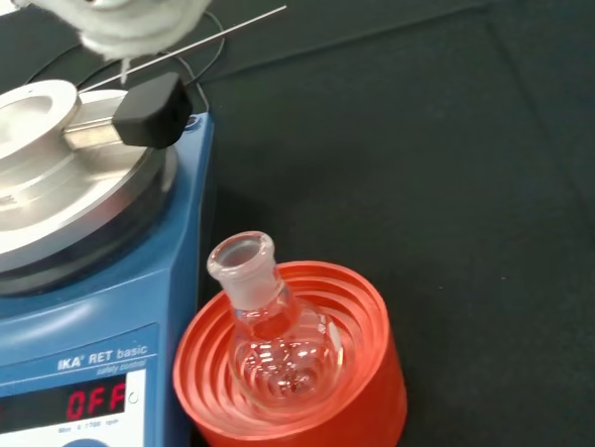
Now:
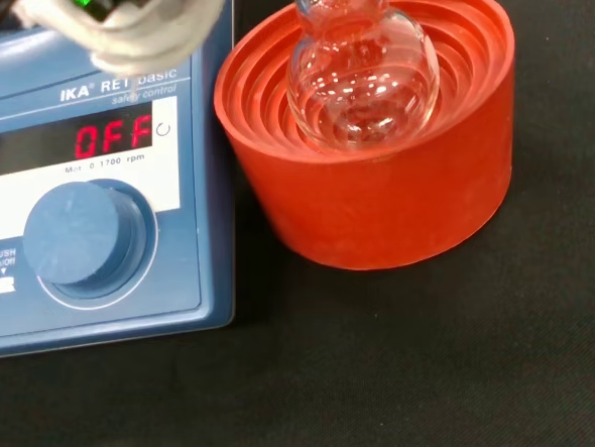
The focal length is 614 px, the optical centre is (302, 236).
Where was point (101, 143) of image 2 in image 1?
[87, 407]
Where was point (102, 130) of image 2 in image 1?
[88, 396]
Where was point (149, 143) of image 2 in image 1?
[123, 410]
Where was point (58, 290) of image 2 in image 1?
out of view
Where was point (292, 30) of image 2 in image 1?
hidden
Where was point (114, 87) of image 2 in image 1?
[99, 359]
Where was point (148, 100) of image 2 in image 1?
[124, 372]
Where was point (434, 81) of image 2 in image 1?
[337, 352]
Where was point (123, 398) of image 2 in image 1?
out of view
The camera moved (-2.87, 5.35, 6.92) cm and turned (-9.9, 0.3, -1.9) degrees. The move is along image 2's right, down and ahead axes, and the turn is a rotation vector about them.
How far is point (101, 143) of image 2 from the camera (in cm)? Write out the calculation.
Same point in image 1: (87, 407)
Lens distortion: small
With the camera's turn undone = (87, 407) rotated by (9.9, -0.3, 1.9) degrees = (86, 290)
Disparity in y = 290 - 143 = 147 px
Pixels from centre = 290 - 236 = 54 px
Depth = (focal length · move down - pixels from centre · move ahead) / disparity = (614 · 5.35 - 54 · 6.92) / 147 = (3284.9 - 373.68) / 147 = 2911.22 / 147 = 19.8 cm
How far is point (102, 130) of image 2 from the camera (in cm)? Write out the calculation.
Same point in image 1: (88, 396)
Lens distortion: small
With the camera's turn undone = (88, 396) rotated by (9.9, -0.3, 1.9) degrees = (87, 280)
Disparity in y = 280 - 130 = 150 px
Pixels from centre = 280 - 236 = 44 px
Depth = (focal length · move down - pixels from centre · move ahead) / disparity = (614 · 5.35 - 44 · 6.92) / 150 = (3284.9 - 304.48) / 150 = 2980.42 / 150 = 19.9 cm
